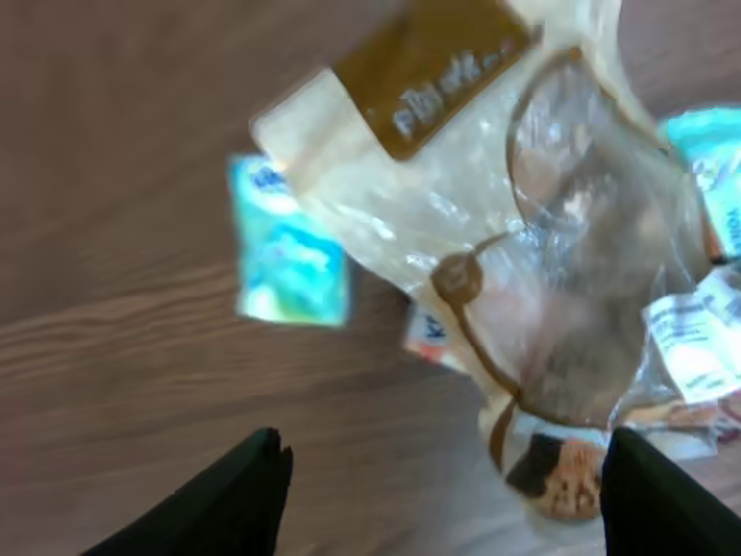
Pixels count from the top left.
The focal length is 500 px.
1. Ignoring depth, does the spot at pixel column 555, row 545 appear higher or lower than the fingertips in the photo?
lower
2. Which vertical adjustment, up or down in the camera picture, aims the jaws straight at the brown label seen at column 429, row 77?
up
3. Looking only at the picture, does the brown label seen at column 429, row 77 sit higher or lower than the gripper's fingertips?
higher
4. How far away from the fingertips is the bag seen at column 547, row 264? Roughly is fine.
approx. 12 centimetres
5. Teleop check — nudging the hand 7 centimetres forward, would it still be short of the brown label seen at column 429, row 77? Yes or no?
yes
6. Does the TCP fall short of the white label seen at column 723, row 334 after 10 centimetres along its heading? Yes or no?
no
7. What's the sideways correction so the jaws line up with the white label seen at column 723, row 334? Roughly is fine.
10 centimetres right
